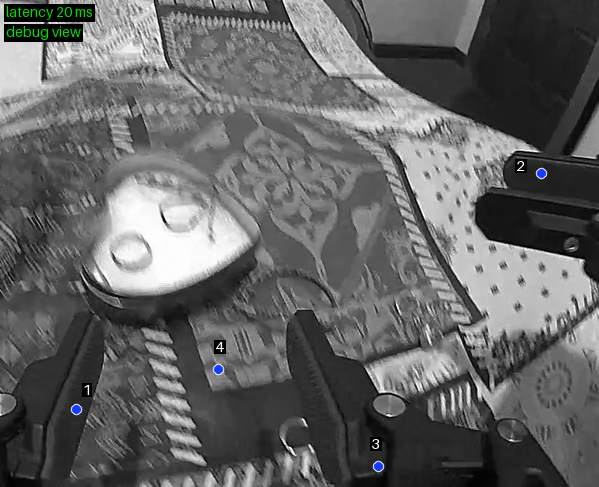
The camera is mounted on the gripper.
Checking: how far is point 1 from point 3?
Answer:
6.3 centimeters or so.
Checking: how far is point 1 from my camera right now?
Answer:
Roughly 8.0 centimeters.
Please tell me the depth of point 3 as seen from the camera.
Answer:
Looks like 7.0 centimeters.
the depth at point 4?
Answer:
Around 21.4 centimeters.
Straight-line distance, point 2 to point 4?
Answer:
approx 17.8 centimeters
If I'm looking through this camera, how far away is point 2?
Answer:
I'd estimate 16.0 centimeters.
